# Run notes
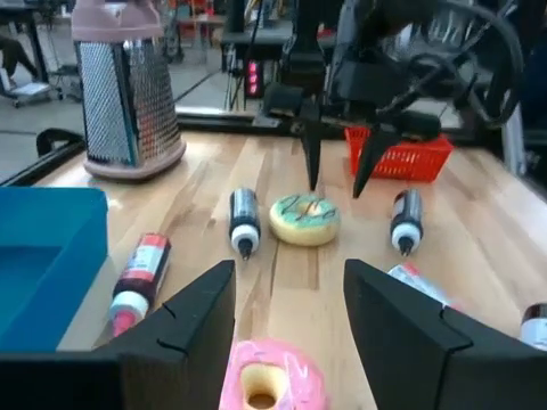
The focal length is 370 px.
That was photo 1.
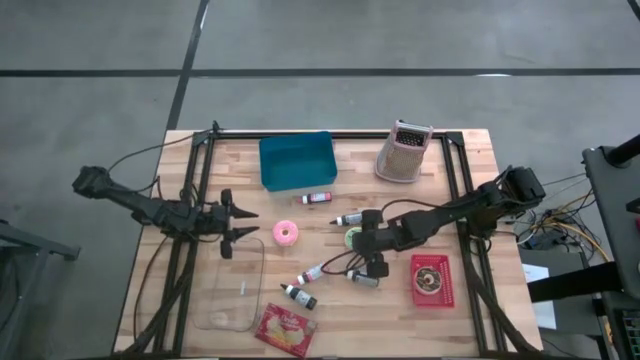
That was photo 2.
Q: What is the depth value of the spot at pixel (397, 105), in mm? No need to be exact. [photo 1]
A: The photo places the spot at pixel (397, 105) at a depth of 353 millimetres.
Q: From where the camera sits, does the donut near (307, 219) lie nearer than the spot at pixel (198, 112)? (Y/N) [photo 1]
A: Y
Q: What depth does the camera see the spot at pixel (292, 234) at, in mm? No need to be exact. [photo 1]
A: The depth at the spot at pixel (292, 234) is 399 millimetres.
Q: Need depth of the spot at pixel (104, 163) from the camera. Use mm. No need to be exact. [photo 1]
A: The spot at pixel (104, 163) lies at roughly 521 millimetres from the camera.
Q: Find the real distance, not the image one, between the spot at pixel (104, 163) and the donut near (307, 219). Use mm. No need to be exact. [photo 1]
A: The vector from the spot at pixel (104, 163) to the donut near (307, 219) has a length of 312 millimetres.
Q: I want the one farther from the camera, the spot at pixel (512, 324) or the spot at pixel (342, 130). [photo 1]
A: Between the spot at pixel (512, 324) and the spot at pixel (342, 130), the one lying at greater depth is the spot at pixel (342, 130).
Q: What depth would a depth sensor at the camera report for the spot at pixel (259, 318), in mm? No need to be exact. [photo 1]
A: From the lens, the spot at pixel (259, 318) is about 314 millimetres away.
